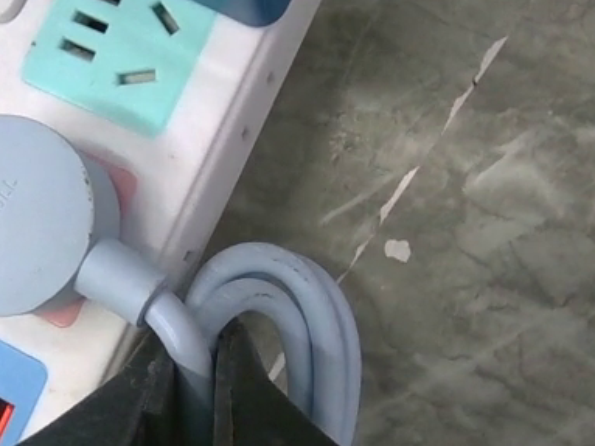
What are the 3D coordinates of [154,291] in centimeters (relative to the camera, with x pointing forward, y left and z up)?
(11.3, 2.5, -1.2)

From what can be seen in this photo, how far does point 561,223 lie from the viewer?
18.4 cm

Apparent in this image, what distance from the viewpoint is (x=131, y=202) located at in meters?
0.132

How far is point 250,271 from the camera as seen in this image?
0.144 meters

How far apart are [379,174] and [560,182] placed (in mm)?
46

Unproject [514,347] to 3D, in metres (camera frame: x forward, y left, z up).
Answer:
(0.187, -0.058, -0.034)

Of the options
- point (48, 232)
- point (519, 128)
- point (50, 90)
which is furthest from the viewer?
point (519, 128)

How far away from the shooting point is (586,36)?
181mm

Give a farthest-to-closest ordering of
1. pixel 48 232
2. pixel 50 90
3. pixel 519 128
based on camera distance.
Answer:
pixel 519 128 > pixel 50 90 > pixel 48 232

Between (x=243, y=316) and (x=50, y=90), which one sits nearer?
(x=50, y=90)

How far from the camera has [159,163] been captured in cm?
13.3

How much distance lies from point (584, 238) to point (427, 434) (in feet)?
0.221

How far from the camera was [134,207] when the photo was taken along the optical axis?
0.132 metres

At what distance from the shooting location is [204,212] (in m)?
0.141

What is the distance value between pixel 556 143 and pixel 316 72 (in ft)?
0.218

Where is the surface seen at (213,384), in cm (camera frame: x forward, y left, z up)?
(10.1, 1.3, -2.4)

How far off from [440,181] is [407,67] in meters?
0.032

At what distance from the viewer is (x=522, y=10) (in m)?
0.183

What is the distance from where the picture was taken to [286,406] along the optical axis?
0.305 ft

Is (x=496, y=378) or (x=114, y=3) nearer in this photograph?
(x=114, y=3)

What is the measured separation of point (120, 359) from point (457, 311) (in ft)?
0.322

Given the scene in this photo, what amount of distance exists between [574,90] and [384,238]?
0.200 feet
